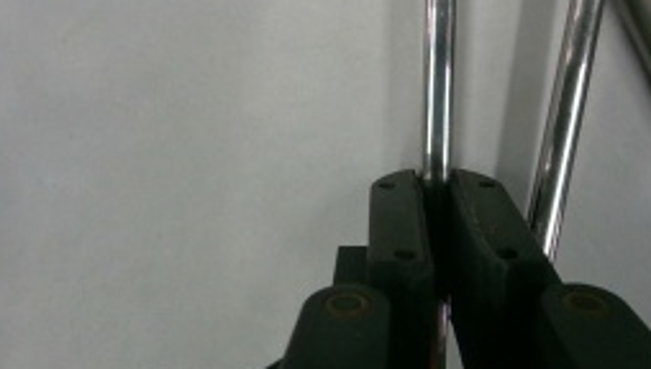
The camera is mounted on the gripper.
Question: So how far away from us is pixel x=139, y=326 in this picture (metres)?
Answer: Seen from the camera, pixel x=139, y=326 lies at a depth of 0.122 metres.

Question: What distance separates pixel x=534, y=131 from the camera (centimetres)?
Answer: In camera coordinates, pixel x=534, y=131 has a depth of 10.3 centimetres.

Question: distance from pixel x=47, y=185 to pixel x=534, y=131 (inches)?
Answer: Between pixel x=47, y=185 and pixel x=534, y=131, the distance is 3.9 inches.

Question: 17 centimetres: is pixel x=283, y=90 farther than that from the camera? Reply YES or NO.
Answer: NO.

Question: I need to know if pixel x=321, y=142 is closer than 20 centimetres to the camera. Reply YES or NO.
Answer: YES.

